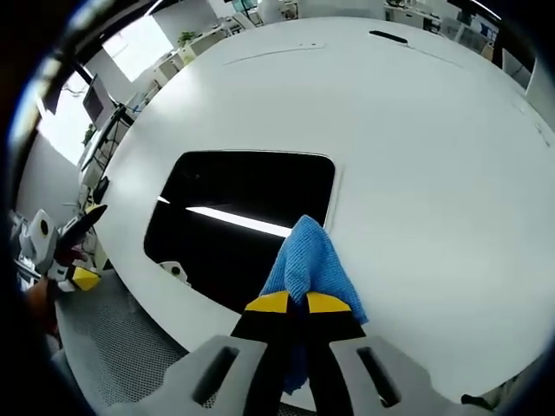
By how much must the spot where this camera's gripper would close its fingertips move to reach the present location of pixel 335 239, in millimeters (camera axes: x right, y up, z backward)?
(27, 32, -12)

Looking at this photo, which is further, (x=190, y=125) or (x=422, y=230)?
(x=190, y=125)

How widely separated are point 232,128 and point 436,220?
259 mm

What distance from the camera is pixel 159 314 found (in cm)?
15.6

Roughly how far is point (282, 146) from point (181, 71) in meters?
0.82

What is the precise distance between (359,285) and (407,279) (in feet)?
0.14

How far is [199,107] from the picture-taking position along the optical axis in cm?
28.3

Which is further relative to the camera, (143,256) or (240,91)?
(240,91)

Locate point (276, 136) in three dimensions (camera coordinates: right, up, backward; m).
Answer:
(-0.012, 0.083, -0.194)

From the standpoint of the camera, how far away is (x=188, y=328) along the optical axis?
14.2cm

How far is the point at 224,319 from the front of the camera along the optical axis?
0.14 m

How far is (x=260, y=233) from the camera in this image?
0.15 metres

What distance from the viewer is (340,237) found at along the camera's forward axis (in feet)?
0.46

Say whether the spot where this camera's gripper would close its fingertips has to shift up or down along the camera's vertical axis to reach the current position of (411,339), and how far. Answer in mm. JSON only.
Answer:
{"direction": "down", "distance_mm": 51}

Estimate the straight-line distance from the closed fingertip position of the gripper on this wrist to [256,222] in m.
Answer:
0.07

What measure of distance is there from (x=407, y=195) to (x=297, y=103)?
173 millimetres

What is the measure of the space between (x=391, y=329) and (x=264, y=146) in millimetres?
216

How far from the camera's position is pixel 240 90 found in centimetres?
26.4

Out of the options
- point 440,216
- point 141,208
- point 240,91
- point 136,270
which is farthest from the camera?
point 240,91

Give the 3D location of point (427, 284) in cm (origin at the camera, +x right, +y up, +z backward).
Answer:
(11.6, -6.2, -10.6)

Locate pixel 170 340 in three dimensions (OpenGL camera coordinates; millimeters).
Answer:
(-136, -153, -138)

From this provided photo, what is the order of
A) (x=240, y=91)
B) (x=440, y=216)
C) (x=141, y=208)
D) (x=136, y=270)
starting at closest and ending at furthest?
(x=440, y=216)
(x=136, y=270)
(x=141, y=208)
(x=240, y=91)

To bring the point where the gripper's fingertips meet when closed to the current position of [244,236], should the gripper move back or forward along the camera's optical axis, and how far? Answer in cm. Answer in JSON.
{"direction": "forward", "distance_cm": 3.0}

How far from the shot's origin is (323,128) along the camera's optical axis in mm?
183

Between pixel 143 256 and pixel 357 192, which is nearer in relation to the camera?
pixel 357 192

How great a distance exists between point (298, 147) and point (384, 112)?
118 mm

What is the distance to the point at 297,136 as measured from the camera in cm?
18.7
